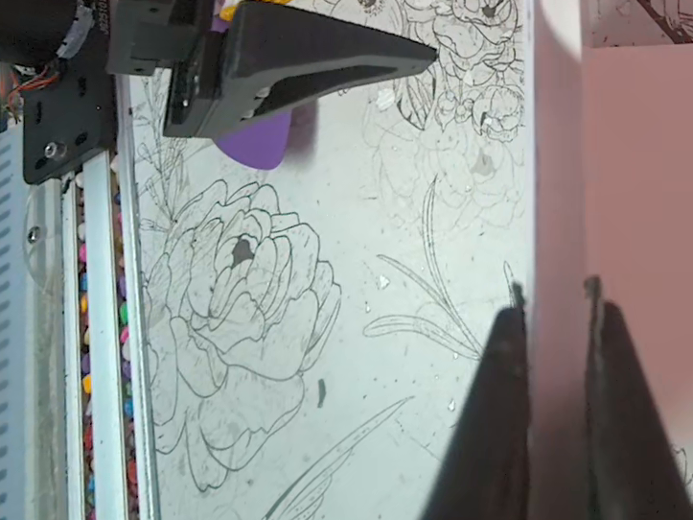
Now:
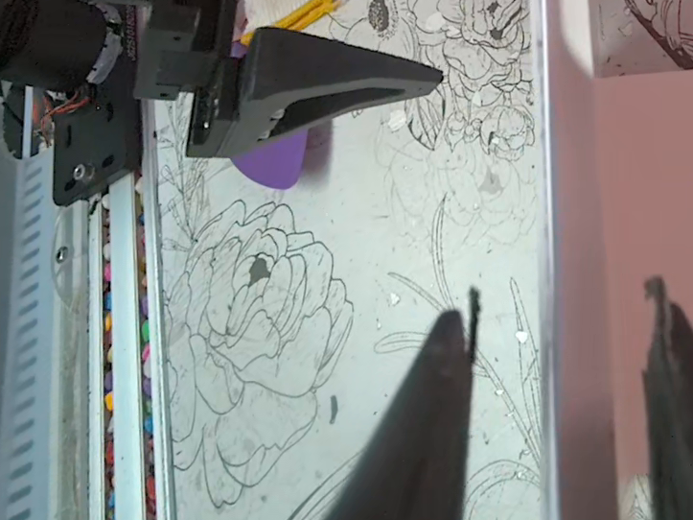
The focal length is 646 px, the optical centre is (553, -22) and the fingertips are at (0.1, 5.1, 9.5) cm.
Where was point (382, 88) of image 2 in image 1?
[372, 66]
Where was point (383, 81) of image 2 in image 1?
[374, 58]
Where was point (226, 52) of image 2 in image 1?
[207, 26]
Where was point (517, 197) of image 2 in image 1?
[510, 179]
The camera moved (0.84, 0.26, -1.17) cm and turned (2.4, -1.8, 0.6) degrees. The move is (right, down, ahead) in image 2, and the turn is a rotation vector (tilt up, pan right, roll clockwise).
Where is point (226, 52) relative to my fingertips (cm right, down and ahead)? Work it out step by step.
Match in image 1: (207, 26)
Lens distortion: small, but non-square pixels can throw off triangulation
Depth by eye ~ 23.0 cm
Right of the camera = (x - centre x) * depth / focal length = (226 - 553) * 23.0 / 646 = -11.6 cm
Down from the camera = (y - centre y) * depth / focal length = (52 - (-22)) * 23.0 / 646 = 2.6 cm
From the fingertips = (right, down, depth) - fingertips = (-11.6, 2.6, 23.0) - (0.1, 5.1, 9.5) = (-11.7, -2.5, 13.5) cm
Between the fingers? no
